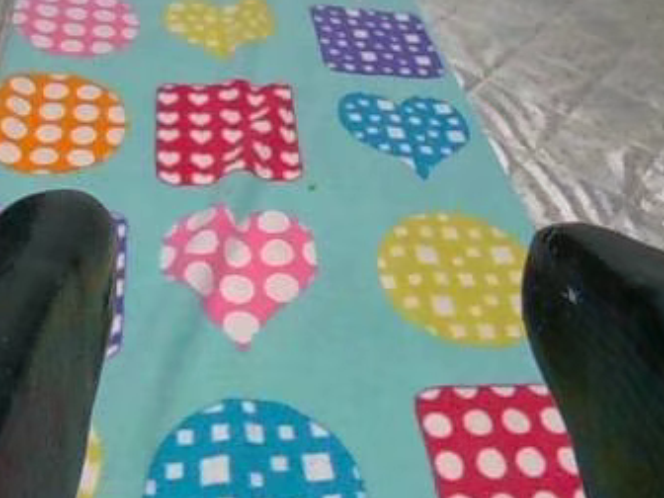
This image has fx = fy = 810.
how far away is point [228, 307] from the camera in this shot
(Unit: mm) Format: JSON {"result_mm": 553}
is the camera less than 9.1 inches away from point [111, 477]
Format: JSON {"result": false}
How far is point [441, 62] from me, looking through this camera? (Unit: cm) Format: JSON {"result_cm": 84.9}
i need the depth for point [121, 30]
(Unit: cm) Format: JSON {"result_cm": 76.6}
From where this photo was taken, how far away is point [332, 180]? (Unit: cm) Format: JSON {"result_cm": 67.2}
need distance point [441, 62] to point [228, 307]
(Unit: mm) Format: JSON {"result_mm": 424}
